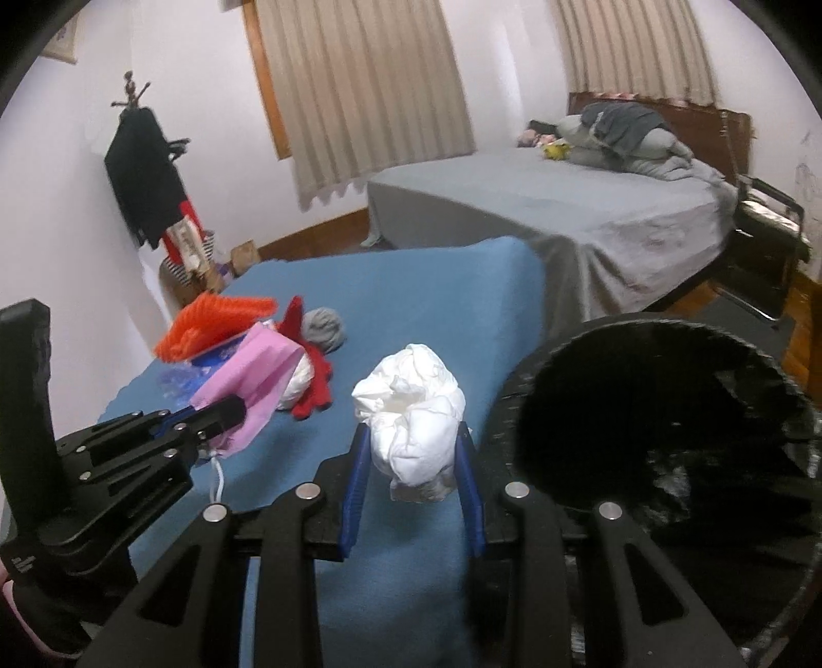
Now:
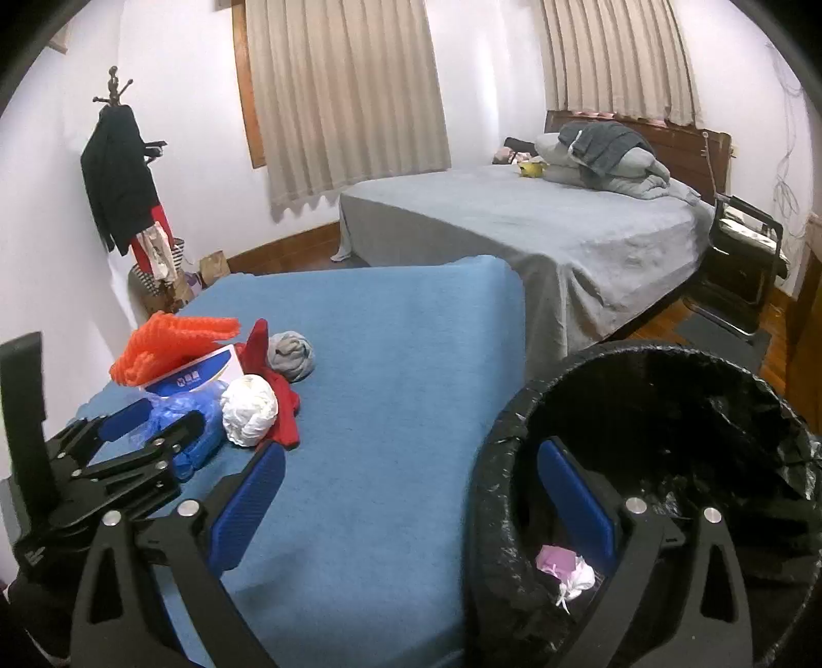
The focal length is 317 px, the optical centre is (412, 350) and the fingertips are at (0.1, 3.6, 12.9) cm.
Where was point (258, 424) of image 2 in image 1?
[294, 387]
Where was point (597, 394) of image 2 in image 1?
[607, 364]
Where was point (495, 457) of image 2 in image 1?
[501, 411]
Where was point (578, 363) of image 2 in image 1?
[584, 332]
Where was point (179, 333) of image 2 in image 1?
[222, 310]
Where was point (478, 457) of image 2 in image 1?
[490, 412]
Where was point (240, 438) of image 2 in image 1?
[280, 401]
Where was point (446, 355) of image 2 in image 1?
[466, 326]
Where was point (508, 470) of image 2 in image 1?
[513, 422]
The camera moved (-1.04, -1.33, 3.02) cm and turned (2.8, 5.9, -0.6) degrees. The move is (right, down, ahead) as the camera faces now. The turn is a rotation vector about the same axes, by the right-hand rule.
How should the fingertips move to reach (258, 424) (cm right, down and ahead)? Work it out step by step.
In image 1: (294, 387)
Lens distortion: too large to triangulate
Estimated depth ≈ 21.3 cm
Right of the camera ≈ -11.6 cm
Down from the camera ≈ 5.6 cm
Offset = (right, down, depth) − fingertips = (-11.6, 5.6, 21.3) − (0.1, 3.6, 12.9) = (-11.7, 2.0, 8.4) cm
Would the fingertips close on that exact spot? no
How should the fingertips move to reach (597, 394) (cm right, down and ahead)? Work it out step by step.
In image 1: (607, 364)
Lens distortion: significant, but it mostly cancels in the depth
Without the rotation = (607, 364) rotated by (-2.8, -5.9, 0.6) degrees = (565, 380)
Shift in x = 565 − 597 = -32 px
Pixels from centre = 565 − 412 = 153 px
Depth = (focal length × move right − pixels from centre × move ahead) / shift = (317 × (-1.04) − 153 × 3.02) / (-32) = (-329.68 − 462.06) / (-32) = -791.74 / (-32) = 24.7 cm
Right of the camera ≈ 16.6 cm
Down from the camera ≈ 4.0 cm
Offset = (right, down, depth) − fingertips = (16.6, 4.0, 24.7) − (0.1, 3.6, 12.9) = (16.5, 0.4, 11.8) cm
Would the fingertips close on that exact spot? no
